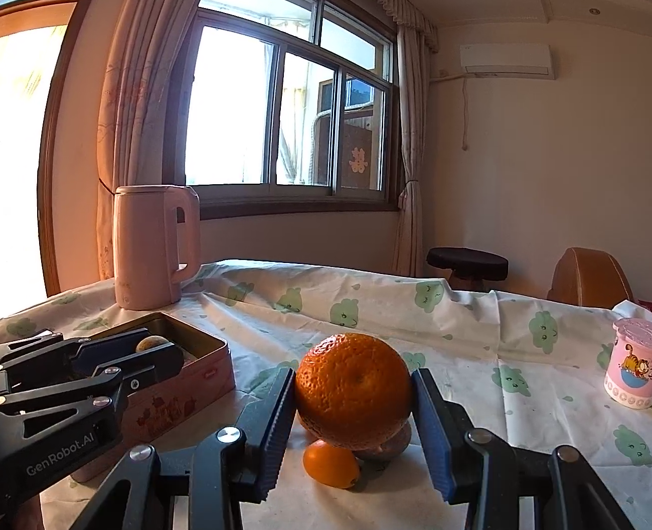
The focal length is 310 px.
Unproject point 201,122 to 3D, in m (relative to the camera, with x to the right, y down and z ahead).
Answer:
(-0.594, -0.681, 1.269)

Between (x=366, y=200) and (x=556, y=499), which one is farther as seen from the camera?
(x=366, y=200)

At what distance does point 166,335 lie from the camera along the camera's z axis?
355 mm

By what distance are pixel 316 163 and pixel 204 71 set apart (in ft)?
3.058

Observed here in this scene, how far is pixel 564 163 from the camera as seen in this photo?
1.716 metres

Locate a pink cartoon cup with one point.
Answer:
[642, 364]

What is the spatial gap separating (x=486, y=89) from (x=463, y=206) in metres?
1.067

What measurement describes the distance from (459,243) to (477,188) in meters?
0.495

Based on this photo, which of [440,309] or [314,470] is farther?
[440,309]

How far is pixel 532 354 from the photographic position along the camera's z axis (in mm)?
318

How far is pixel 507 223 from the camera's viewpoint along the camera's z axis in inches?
83.38

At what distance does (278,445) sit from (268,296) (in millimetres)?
423

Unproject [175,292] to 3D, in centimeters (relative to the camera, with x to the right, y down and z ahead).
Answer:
(-27.8, 4.4, 51.8)

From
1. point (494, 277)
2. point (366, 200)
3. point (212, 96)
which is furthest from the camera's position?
point (366, 200)

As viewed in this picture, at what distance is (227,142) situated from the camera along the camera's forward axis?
4.611 ft

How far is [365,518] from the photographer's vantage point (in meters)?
0.141

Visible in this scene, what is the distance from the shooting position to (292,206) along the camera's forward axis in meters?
1.647

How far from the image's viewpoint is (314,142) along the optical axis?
1.854 meters

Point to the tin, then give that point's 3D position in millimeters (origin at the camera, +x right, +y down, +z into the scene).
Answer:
[183, 392], at (-125, 105, 227)
